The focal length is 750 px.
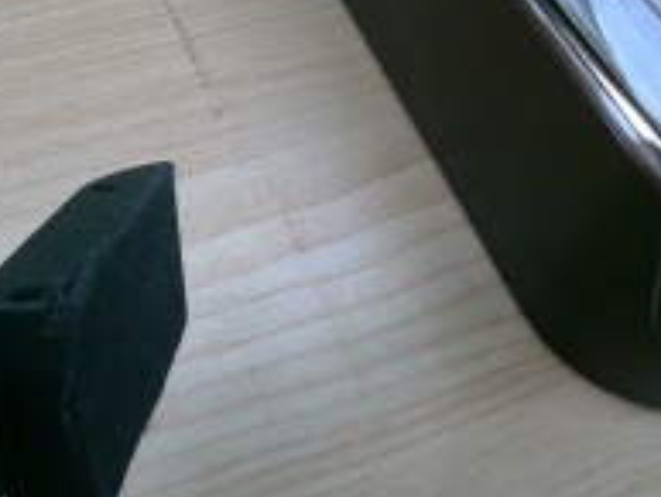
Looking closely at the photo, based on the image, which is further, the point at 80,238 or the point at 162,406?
the point at 162,406

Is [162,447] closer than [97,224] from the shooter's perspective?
No

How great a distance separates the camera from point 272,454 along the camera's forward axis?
15.7cm

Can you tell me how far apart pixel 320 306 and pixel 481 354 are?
1.54 inches

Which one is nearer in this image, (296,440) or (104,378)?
(104,378)

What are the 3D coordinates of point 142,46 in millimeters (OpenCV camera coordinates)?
(-53, -57, 213)

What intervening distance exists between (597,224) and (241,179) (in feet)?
0.299

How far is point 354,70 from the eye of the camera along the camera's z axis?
8.47 inches

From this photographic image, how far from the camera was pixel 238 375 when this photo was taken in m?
0.165

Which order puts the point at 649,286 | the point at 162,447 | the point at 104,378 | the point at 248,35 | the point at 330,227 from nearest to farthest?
the point at 104,378 → the point at 649,286 → the point at 162,447 → the point at 330,227 → the point at 248,35

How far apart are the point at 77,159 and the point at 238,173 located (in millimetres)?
40

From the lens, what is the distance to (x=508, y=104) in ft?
0.512

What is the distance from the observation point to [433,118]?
0.632 ft

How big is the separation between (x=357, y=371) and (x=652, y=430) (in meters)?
0.068

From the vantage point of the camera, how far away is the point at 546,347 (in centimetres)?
17.4

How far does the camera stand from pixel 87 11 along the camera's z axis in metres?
0.218

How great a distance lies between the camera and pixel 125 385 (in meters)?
0.084

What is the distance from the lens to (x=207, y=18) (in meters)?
0.221

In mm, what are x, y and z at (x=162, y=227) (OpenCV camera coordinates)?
(-22, -3, 98)

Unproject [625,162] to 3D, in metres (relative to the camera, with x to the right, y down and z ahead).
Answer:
(0.051, -0.015, 0.126)

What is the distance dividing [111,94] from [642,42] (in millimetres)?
138

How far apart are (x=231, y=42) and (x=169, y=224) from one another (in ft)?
0.428

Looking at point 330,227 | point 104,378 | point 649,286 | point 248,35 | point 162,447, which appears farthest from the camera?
point 248,35
